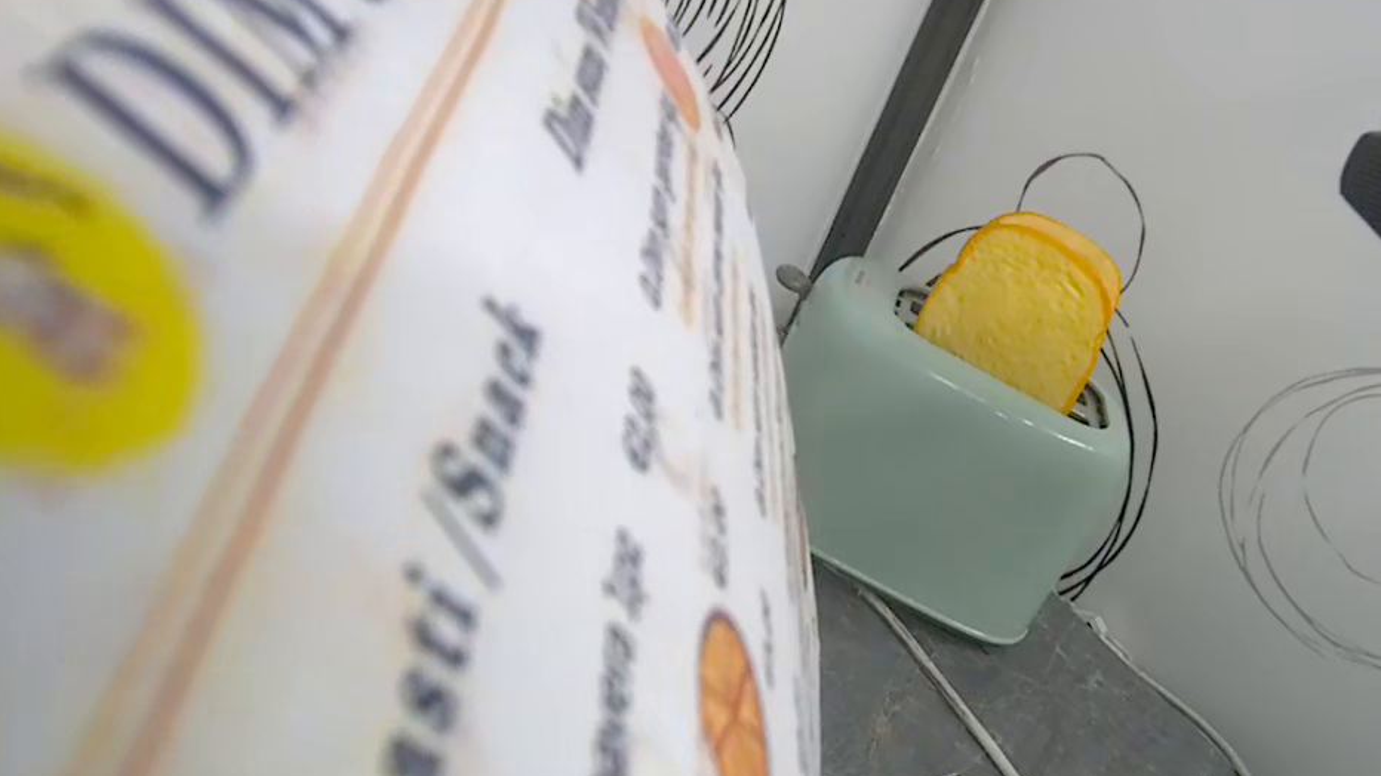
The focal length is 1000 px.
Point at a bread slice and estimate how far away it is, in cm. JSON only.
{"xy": [1026, 296], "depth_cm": 60.0}
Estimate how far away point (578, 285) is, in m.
0.077
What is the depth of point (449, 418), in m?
0.062
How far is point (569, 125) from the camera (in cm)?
8.6
